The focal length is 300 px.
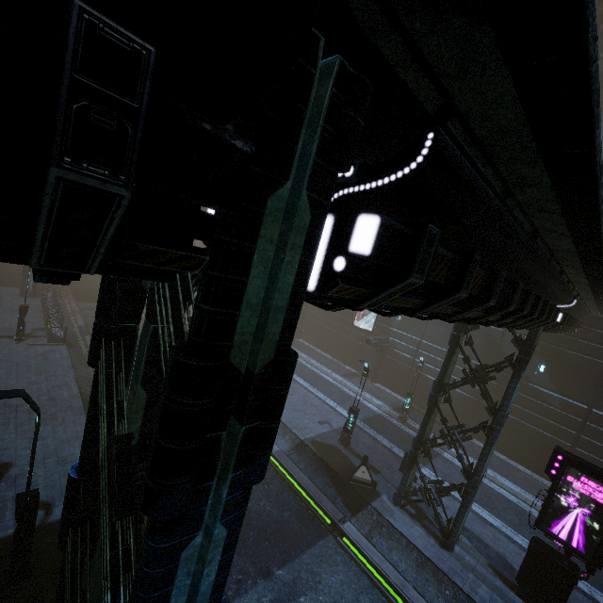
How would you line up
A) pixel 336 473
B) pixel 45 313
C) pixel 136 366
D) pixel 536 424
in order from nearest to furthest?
pixel 136 366 → pixel 336 473 → pixel 536 424 → pixel 45 313

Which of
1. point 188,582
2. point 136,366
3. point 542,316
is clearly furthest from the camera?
point 542,316

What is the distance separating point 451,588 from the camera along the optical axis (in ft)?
38.5

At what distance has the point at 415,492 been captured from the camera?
50.3ft

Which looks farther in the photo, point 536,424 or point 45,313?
point 45,313

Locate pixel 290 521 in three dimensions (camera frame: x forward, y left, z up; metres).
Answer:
(13.73, 0.49, -10.02)

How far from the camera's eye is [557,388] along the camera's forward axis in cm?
2127

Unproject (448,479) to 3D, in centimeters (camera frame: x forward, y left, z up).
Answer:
(1823, -892, -1074)

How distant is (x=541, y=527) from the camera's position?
38.2 ft

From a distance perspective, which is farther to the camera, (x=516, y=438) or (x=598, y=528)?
(x=516, y=438)

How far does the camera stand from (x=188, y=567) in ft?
8.73

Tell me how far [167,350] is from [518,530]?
21.2 metres

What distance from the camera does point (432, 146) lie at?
2.22m

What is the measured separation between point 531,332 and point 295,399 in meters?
16.0

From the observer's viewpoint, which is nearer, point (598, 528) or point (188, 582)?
point (188, 582)

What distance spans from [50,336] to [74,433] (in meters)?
11.0

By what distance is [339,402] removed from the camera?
24391 millimetres

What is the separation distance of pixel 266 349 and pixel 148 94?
6.04ft

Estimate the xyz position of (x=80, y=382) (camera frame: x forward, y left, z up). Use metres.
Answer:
(18.92, 13.87, -5.06)

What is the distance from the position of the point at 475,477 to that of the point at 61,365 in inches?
928

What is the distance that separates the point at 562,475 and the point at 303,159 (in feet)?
50.5

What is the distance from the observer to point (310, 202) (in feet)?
7.80

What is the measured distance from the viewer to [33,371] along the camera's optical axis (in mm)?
17656
